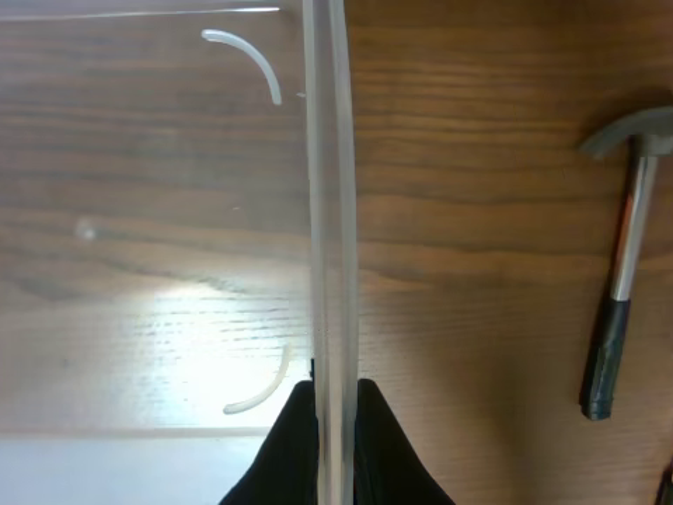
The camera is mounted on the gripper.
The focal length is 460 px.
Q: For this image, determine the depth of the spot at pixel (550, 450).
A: Close to 0.297 meters.
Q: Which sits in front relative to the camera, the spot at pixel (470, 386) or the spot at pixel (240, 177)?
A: The spot at pixel (240, 177) is in front.
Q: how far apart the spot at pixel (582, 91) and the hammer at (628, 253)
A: Looks like 0.090 meters.
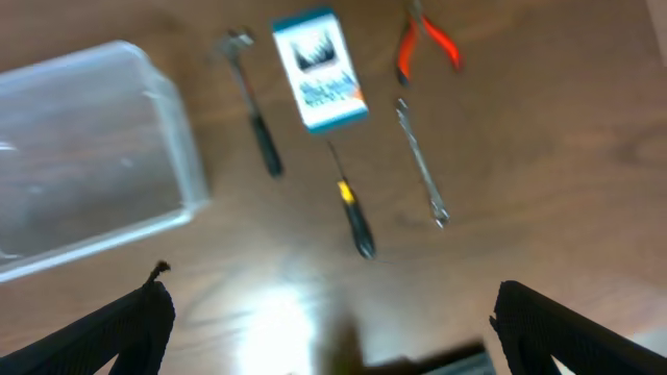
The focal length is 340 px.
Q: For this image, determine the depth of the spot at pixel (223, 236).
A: Close to 0.429 meters.
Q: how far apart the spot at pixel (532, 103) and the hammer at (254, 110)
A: Looks like 0.355 meters.
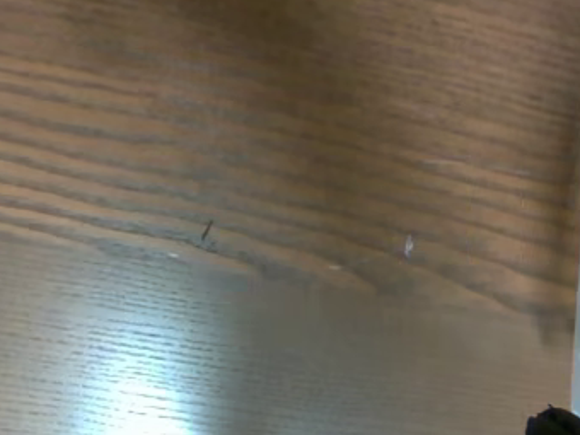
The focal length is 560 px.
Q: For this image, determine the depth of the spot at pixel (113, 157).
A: Close to 0.250 meters.
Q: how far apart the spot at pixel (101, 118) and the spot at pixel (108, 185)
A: Looks like 0.030 meters.
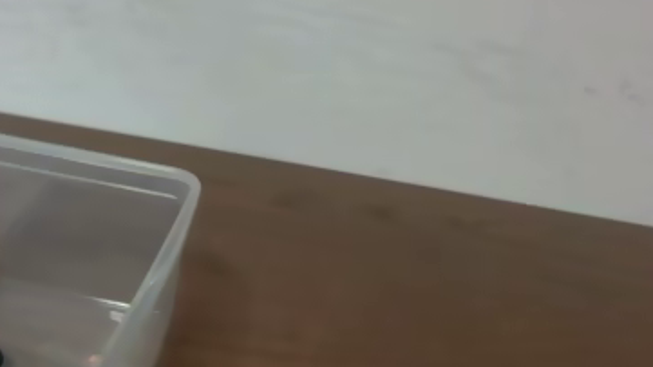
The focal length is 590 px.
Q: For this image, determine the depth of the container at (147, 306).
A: Close to 0.233 meters.
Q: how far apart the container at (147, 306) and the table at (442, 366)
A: Looks like 0.215 meters.
